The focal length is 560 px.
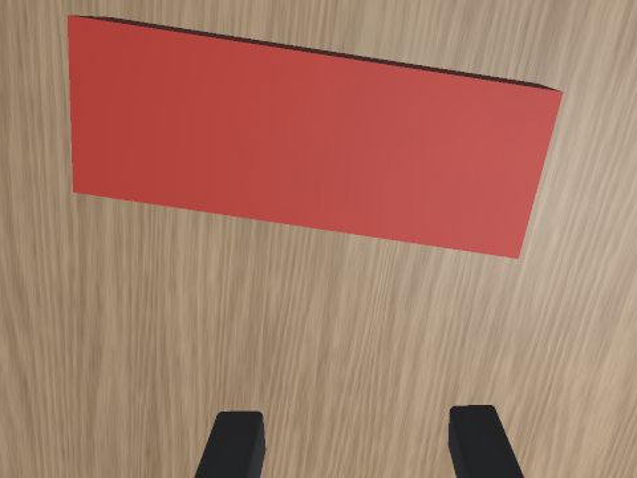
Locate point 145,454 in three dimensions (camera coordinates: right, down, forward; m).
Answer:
(-0.078, 0.097, 0.260)

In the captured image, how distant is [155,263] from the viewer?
0.742 ft

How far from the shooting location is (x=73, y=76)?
0.175 metres

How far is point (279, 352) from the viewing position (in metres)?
0.235

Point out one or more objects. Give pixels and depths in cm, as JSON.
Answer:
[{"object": "block", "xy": [305, 136], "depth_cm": 17.4}]

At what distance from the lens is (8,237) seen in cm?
22.8

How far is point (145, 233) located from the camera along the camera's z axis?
22.2 centimetres

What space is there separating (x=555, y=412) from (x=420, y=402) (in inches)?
2.26

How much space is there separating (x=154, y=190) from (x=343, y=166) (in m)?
0.061

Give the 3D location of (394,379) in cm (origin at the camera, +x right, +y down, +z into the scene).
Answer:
(3.2, 5.9, 23.5)

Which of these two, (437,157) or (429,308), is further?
(429,308)

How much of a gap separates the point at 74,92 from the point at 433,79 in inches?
4.26

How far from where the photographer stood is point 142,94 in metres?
0.175

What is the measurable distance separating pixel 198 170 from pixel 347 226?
1.98 inches

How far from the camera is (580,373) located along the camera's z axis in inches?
8.88

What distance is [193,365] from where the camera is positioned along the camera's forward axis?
0.241 m
